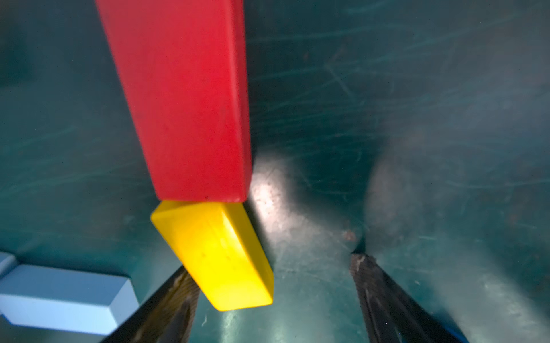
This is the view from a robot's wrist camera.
To point right at the red bar at (x=184, y=97), I need to shift 0.028 meters to the left and 0.081 meters up.
Along the camera's viewing axis, the red bar at (x=184, y=97) is 0.049 meters out.
Measured at the fingertips, my distance to the yellow bar at (x=214, y=252) is 0.040 meters.
